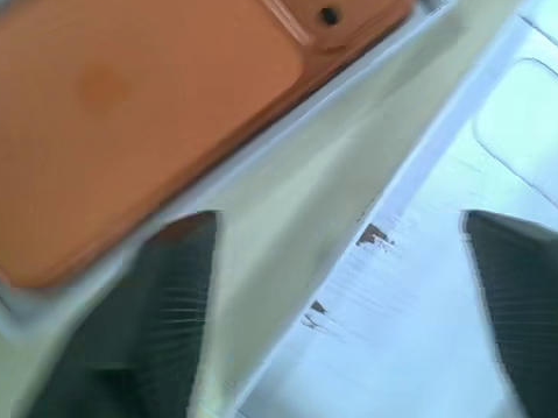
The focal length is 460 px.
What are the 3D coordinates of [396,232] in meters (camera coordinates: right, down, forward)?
(0.046, 0.009, 0.178)

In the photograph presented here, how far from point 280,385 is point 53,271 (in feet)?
0.291

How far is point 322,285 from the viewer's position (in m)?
0.176

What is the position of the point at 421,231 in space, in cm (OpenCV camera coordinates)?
(5.6, 0.9, 17.9)

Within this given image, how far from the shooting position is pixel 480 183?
183mm

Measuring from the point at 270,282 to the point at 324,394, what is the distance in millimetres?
46

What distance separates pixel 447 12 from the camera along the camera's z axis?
0.186 m

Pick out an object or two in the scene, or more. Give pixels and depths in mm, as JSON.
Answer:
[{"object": "lid", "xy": [425, 299], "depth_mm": 176}]

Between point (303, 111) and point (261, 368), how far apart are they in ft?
0.320

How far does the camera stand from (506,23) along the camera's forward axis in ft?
0.615

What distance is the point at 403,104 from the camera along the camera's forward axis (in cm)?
18.4

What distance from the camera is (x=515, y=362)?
8.0 centimetres

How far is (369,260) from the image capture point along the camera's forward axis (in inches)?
6.94

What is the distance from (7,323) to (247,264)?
0.084m

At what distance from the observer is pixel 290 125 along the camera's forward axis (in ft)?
0.548
